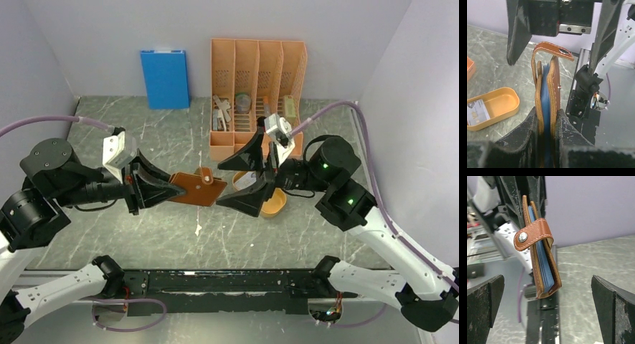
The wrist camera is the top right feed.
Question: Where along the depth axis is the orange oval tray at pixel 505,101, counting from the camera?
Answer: 0.638 m.

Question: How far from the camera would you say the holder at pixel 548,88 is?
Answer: 0.125 m.

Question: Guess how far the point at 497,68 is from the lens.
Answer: 0.742 m.

